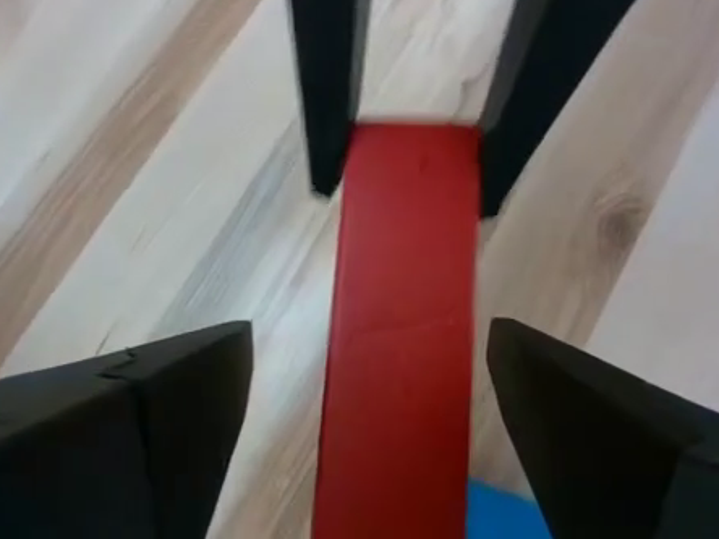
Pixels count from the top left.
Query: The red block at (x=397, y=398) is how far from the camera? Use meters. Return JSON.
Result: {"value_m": 0.088}
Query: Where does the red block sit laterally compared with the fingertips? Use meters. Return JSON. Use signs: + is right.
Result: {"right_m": 0.003}
